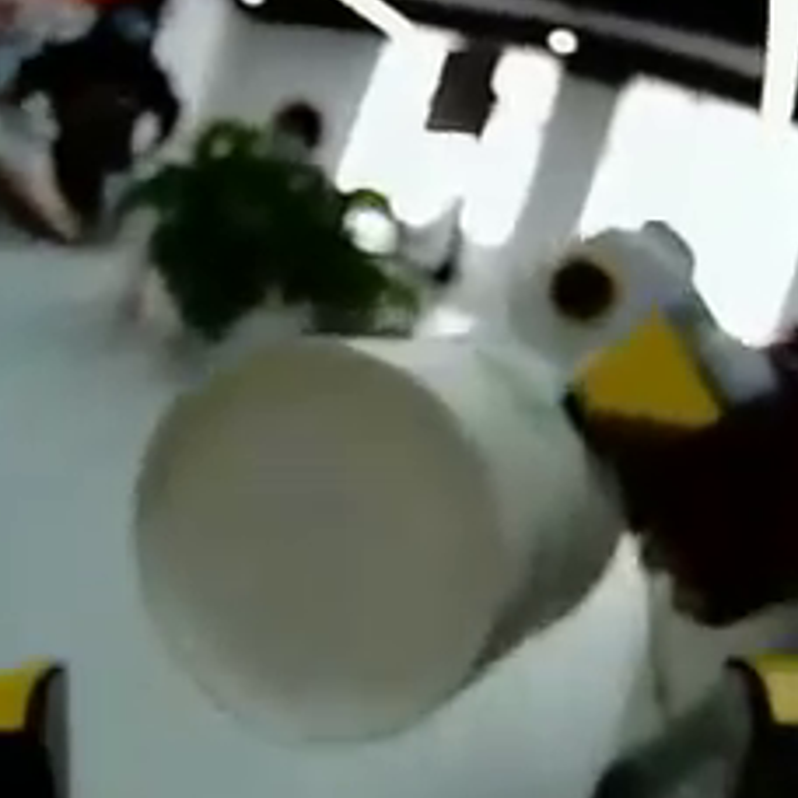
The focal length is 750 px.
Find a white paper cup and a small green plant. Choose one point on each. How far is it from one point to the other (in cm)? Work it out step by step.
White paper cup: pixel (365, 509), depth ≈ 9.2 cm
Small green plant: pixel (250, 225), depth ≈ 81.0 cm
Difference in the image plane ≈ 21.3 cm
Depth difference = 81.0 - 9.2 = 71.8 cm
Distance = √(difference in the image plane² + depth difference²) = √(21.3² + 71.8²) = 74.9 cm
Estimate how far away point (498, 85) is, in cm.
219.8
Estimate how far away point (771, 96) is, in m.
4.36
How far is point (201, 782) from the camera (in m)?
0.30
